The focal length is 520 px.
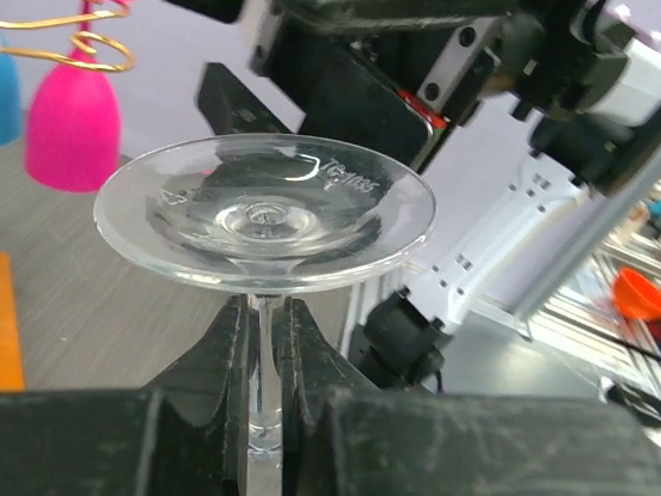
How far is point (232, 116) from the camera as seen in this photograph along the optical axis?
0.643 feet

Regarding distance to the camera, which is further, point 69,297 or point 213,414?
point 69,297

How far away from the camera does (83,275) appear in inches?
23.32

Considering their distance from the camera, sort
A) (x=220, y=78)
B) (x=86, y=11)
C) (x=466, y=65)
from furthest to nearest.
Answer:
(x=86, y=11) → (x=220, y=78) → (x=466, y=65)

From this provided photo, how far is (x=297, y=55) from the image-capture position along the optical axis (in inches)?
8.71

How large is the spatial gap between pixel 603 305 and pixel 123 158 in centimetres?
95.2

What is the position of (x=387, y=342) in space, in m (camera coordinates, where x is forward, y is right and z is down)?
(0.560, 0.059, 0.100)

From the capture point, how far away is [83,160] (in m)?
0.41

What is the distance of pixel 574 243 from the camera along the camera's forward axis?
829 mm

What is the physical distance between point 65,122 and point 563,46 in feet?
1.17

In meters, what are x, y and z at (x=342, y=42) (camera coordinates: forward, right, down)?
(0.192, 0.004, -0.076)

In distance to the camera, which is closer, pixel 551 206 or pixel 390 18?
pixel 390 18

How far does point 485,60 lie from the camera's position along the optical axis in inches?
6.98

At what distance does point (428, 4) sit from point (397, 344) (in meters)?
0.46

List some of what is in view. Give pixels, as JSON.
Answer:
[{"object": "wine glass", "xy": [263, 208]}]

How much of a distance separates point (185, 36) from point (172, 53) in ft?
0.11

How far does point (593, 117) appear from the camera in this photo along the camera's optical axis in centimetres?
49.6

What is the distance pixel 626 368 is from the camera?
93.1 cm
